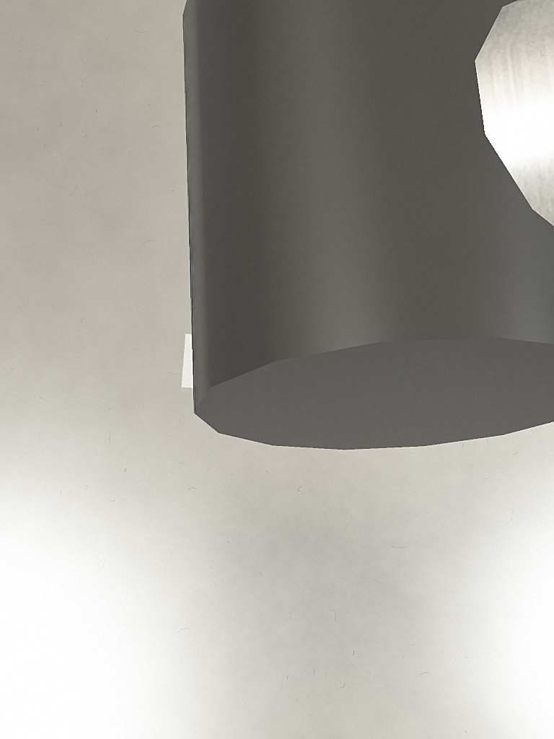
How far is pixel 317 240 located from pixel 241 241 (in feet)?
0.072

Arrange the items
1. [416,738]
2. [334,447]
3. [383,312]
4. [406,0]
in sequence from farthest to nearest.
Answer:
[416,738] > [334,447] > [406,0] > [383,312]

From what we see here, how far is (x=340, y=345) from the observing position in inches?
9.13

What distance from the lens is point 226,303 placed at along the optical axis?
255 mm

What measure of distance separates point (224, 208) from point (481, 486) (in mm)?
576

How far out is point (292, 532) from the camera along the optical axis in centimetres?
79.1

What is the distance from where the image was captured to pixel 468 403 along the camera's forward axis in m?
0.282

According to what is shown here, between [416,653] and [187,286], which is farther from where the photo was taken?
[187,286]

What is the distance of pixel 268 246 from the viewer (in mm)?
246

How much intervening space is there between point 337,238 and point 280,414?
62 millimetres

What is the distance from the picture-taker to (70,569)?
78.3 centimetres

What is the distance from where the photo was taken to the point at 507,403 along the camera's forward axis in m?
0.283

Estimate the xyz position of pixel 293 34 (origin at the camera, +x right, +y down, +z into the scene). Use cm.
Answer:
(0.4, -7.8, 25.6)

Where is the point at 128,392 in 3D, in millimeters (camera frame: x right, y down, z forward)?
(-111, 17, 820)

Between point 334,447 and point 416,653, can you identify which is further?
point 416,653

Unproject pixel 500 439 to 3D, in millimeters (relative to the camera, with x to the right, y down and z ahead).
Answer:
(165, 51, 811)

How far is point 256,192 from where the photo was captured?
25.2cm

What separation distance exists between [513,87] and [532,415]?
0.308 feet

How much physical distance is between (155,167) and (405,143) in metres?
0.653

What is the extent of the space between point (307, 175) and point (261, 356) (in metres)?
0.042

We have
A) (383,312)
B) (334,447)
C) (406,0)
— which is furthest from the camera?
(334,447)

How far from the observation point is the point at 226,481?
0.801 meters
